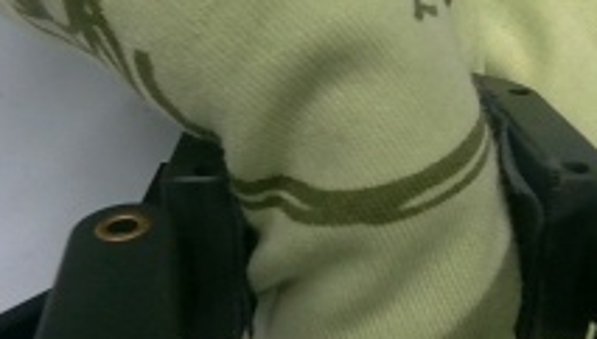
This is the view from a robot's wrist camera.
From the lens, point x=270, y=242 is about 72 millimetres away.
Of the cloth near x=346, y=26 and point x=21, y=152, the one nearer the lens is the cloth near x=346, y=26.
The camera is separated from point x=35, y=175 by 114 millimetres.
From the lens, point x=413, y=295 is about 68 millimetres away.
Looking through the camera, point x=592, y=267 is about 73 millimetres away.
Point x=318, y=289 lies at roughly 70 millimetres from the camera.
